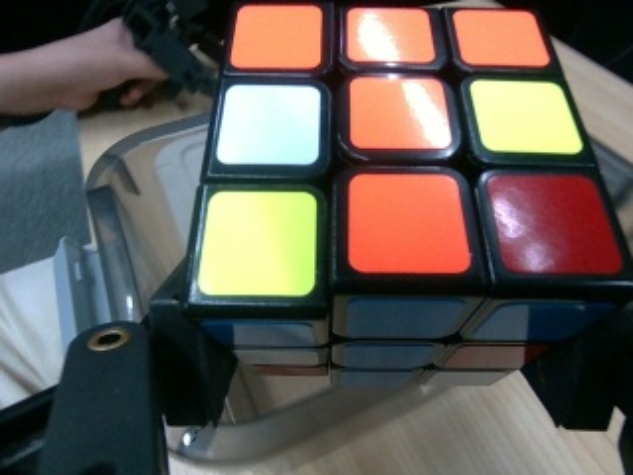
<question>How far is the surface at (x=414, y=440) from me, looking through this camera?</question>
<answer>24.0 cm</answer>
<question>How far is the surface at (x=531, y=244) from me, looking through this camera?</question>
<answer>6.1 cm</answer>
<question>Can you tell how far the surface at (x=390, y=107) is from the camera?</question>
<answer>7.3 cm</answer>
